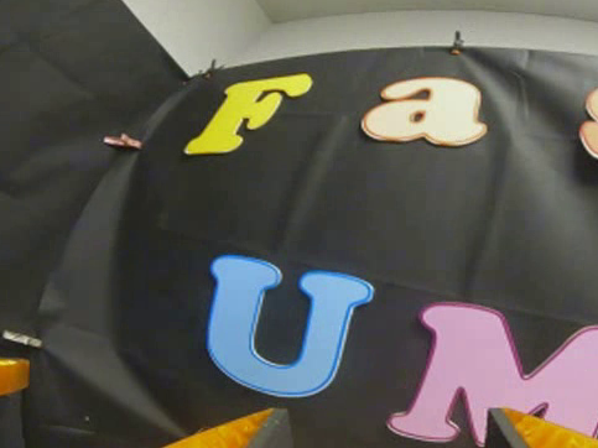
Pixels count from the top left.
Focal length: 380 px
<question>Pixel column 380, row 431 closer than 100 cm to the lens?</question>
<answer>yep</answer>
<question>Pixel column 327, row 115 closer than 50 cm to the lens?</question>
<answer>nope</answer>
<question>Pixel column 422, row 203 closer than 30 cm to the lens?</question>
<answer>nope</answer>
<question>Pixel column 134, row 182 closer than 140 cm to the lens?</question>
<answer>yep</answer>
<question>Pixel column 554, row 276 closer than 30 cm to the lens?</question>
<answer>nope</answer>
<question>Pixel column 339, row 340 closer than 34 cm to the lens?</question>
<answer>nope</answer>
